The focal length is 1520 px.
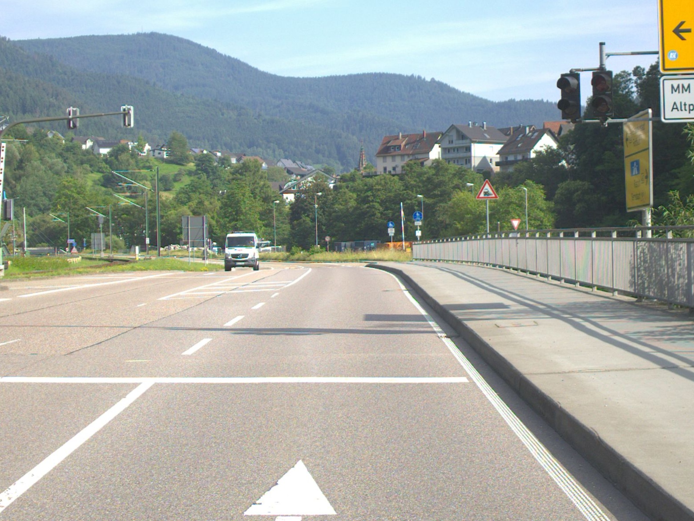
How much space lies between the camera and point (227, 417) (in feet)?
41.7

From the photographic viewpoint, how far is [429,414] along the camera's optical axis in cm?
1285

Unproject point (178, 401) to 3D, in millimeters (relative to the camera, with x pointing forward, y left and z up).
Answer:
(13857, 1530, -1273)

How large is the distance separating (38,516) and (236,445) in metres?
2.92

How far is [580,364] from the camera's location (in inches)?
592

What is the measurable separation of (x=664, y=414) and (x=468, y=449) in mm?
1478

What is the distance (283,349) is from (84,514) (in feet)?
37.0

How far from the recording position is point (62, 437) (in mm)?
11494

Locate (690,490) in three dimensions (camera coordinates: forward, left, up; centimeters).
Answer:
(809, -182, -121)

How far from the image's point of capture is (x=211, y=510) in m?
8.45

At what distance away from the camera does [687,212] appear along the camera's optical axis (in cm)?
2317

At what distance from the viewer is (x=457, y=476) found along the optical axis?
9695mm

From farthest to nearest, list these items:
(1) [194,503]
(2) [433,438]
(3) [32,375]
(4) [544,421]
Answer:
(3) [32,375] > (4) [544,421] > (2) [433,438] > (1) [194,503]

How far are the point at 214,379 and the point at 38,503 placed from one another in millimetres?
7061

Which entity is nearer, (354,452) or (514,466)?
(514,466)

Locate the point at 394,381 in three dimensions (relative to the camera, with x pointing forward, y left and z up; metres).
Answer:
(15.50, -0.49, -1.22)

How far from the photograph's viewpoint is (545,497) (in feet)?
29.5

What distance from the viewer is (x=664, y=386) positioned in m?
12.9

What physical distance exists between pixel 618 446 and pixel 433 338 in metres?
11.9

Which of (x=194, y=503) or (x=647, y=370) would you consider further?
(x=647, y=370)

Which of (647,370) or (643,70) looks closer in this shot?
(647,370)

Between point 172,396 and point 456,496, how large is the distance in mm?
5776

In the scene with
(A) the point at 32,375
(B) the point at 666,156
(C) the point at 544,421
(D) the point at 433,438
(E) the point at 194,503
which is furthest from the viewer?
(B) the point at 666,156
